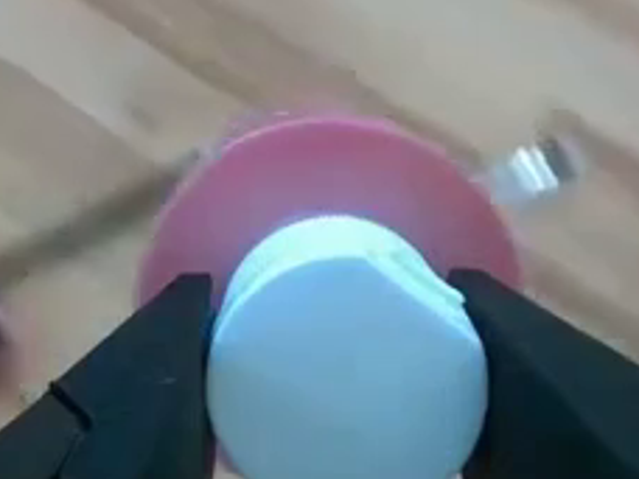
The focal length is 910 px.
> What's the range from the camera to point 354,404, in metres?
0.09 m
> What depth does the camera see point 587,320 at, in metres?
0.30 m
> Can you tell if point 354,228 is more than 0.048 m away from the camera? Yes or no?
yes
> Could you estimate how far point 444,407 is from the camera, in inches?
3 in
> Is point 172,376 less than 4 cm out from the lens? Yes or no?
no
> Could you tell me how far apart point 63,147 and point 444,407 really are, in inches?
10 in
